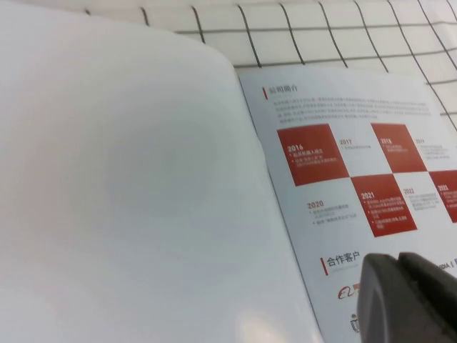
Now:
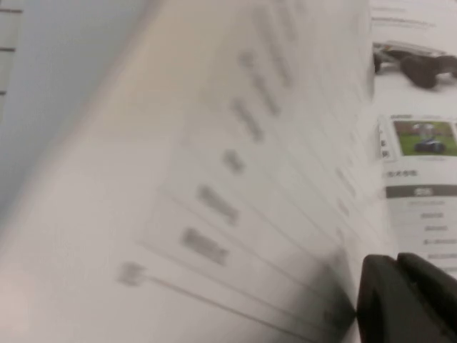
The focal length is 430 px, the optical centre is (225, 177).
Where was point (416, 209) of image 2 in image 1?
[343, 267]
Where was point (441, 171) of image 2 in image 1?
[352, 224]
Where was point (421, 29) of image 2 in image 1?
[304, 78]
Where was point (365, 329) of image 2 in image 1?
on the gripper
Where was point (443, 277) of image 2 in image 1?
on the gripper
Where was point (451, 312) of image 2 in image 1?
on the gripper
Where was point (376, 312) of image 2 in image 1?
on the gripper
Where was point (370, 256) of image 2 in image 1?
on the gripper
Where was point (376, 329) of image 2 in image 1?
on the gripper
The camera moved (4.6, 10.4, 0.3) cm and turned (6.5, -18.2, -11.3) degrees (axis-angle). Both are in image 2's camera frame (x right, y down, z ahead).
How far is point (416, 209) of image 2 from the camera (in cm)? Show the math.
Same point in image 1: (343, 267)
Lens distortion: small
Without the rotation = (343, 267) rotated by (-6.5, 18.2, 11.3) degrees = (486, 379)
Parallax in y = 379 - 209 = 170 px
Pixels from centre = 379 - 177 = 202 px
Depth = (focal length * move down - pixels from centre * move ahead) / parallax = (430 * 10.4 - 202 * 0.3) / 170 = (4472 - 60.6) / 170 = 4411.4 / 170 = 25.9 cm
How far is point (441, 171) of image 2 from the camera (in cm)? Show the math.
Same point in image 1: (352, 224)
Lens distortion: small
Without the rotation = (352, 224) rotated by (-6.5, 18.2, 11.3) degrees = (507, 330)
Parallax in y = 330 - 171 = 159 px
Pixels from centre = 330 - 177 = 153 px
Depth = (focal length * move down - pixels from centre * move ahead) / parallax = (430 * 10.4 - 153 * 0.3) / 159 = (4472 - 45.9) / 159 = 4426.1 / 159 = 27.8 cm
